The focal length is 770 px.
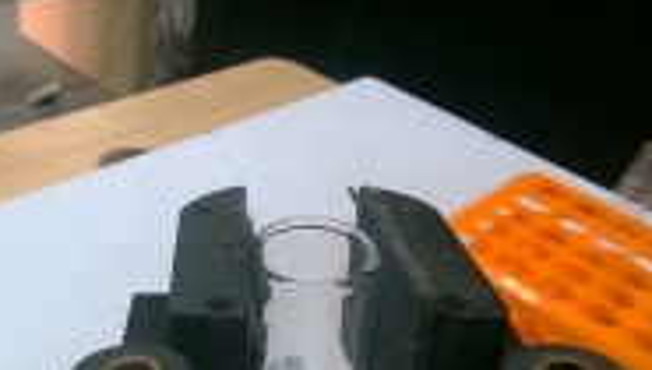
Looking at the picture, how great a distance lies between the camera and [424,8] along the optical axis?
1378mm

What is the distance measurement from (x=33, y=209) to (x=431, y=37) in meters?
1.053

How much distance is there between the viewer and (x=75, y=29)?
6.907 feet

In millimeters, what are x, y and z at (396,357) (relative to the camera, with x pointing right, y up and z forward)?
(8, -20, 87)

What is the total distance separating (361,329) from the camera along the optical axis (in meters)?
0.094

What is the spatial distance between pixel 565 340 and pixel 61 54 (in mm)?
2081

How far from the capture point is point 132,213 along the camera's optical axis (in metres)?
0.438

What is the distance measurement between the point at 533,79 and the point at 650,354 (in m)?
0.952

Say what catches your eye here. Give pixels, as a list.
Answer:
- clear glass test tube (308, 364)

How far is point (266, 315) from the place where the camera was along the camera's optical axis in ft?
0.294

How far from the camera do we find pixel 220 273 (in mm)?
88

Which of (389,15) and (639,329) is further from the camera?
(389,15)

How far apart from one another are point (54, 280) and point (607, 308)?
267 mm

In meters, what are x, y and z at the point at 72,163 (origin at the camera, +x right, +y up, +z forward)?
(-0.173, 0.015, 0.507)

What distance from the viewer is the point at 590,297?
374 mm

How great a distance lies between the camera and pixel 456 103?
1.375 metres

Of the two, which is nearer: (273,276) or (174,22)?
(273,276)

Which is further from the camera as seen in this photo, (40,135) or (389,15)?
(389,15)
